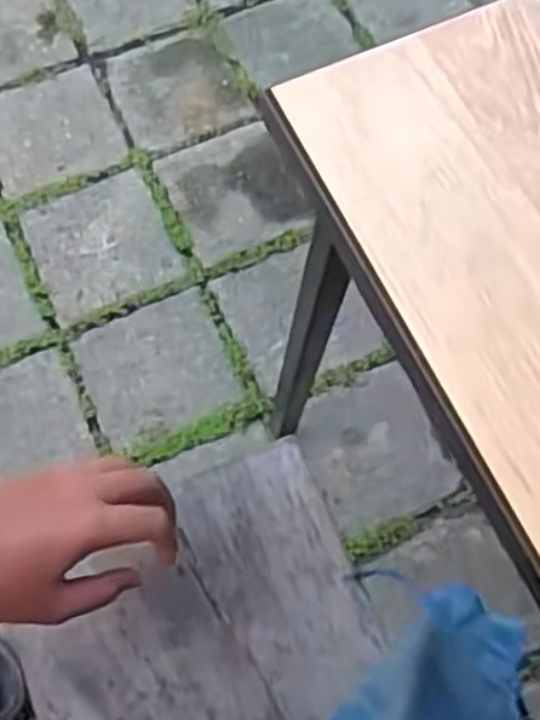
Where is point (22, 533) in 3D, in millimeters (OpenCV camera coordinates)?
(-140, 97, 492)

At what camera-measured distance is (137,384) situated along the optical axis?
1.203 metres

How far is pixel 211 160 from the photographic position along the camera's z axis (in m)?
1.326

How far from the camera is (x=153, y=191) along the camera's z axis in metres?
1.293

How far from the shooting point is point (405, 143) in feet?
1.502

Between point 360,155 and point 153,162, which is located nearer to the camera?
point 360,155

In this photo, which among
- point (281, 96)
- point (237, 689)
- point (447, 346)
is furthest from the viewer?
point (237, 689)

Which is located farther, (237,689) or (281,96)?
(237,689)

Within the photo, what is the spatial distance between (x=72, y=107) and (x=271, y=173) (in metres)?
0.343

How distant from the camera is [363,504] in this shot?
3.860 ft

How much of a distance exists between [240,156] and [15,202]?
35.3 centimetres

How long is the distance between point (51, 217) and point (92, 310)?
0.166 m

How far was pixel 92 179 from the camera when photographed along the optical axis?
1297 millimetres

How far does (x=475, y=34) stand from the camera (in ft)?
1.601

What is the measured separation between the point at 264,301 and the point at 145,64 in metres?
0.474

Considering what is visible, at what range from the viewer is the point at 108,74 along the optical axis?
1.371 m

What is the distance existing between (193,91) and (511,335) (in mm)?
1068

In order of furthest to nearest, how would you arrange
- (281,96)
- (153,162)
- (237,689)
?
(153,162) > (237,689) > (281,96)

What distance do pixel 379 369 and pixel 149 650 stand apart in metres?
0.662

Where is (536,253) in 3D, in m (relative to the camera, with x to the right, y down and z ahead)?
(0.138, -0.055, 0.444)

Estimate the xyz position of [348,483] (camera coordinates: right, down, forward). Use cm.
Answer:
(10.5, 16.5, 118.1)

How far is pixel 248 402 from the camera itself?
1180mm

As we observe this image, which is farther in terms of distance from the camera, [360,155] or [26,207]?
[26,207]
